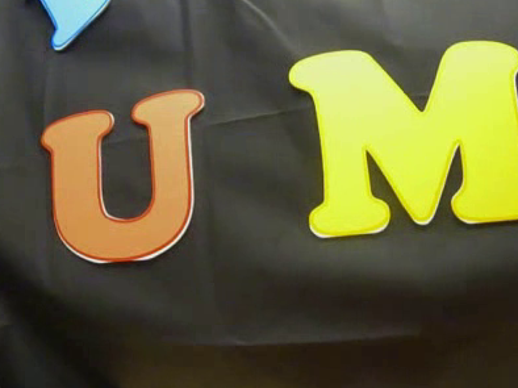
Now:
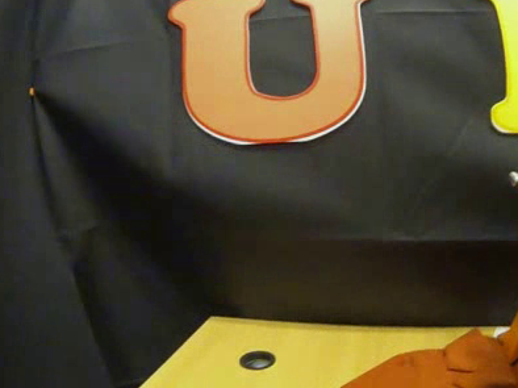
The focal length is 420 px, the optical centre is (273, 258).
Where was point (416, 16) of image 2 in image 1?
[240, 123]
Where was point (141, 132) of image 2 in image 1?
[26, 248]
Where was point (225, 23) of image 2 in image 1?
[83, 147]
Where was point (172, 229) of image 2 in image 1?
[61, 330]
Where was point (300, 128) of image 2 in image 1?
[143, 247]
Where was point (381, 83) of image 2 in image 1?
[209, 198]
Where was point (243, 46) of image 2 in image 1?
[97, 170]
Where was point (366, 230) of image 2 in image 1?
[205, 335]
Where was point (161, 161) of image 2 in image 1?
[42, 274]
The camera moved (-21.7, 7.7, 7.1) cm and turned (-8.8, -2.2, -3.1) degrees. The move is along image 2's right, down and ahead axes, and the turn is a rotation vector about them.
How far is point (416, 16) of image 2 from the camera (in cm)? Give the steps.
Same point in image 1: (240, 123)
Lens distortion: too large to triangulate
Estimated depth ~ 48.1 cm
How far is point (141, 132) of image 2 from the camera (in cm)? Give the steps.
Same point in image 1: (26, 248)
Lens distortion: too large to triangulate
Estimated depth ~ 61.4 cm
